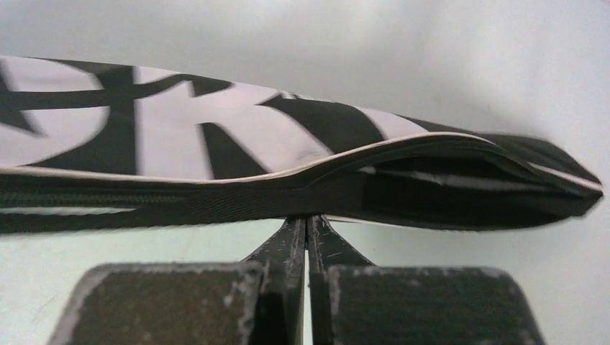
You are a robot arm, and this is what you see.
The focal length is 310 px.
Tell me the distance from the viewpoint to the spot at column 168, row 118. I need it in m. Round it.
~0.15 meters

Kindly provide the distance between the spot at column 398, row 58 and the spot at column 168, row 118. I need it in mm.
~286 millimeters

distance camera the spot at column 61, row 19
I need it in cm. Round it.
~30 centimeters

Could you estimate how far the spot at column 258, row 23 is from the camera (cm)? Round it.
~34 centimeters

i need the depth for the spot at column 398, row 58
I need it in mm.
~353 millimeters

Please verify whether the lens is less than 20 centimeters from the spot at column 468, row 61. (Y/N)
N

